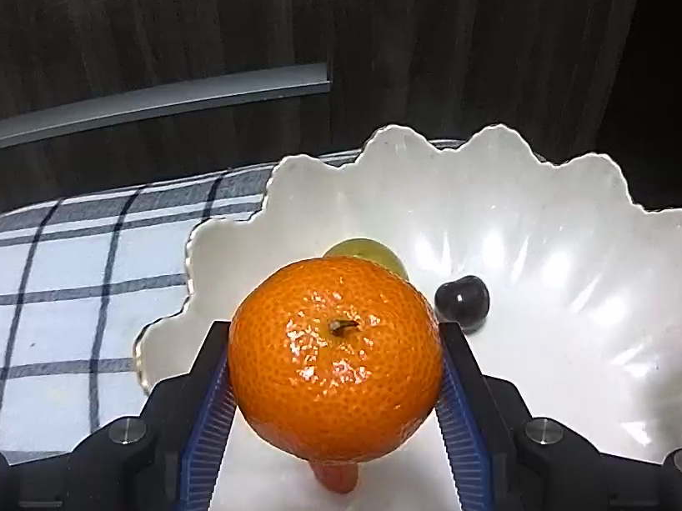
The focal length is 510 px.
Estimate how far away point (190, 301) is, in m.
0.218
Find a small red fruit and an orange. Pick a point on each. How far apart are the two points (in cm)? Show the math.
Small red fruit: pixel (337, 476), depth ≈ 19.2 cm
Orange: pixel (334, 359), depth ≈ 8.9 cm
Gap across the image ≈ 8.5 cm
Depth gap = 19.2 - 8.9 = 10.3 cm
Distance = √(gap across the image² + depth gap²) = √(8.5² + 10.3²) = 13.4 cm
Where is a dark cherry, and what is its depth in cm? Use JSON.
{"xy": [462, 301], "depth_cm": 24.9}
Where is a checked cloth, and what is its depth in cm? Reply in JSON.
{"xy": [7, 305], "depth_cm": 27.3}
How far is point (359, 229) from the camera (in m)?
0.283
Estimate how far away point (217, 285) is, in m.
0.233
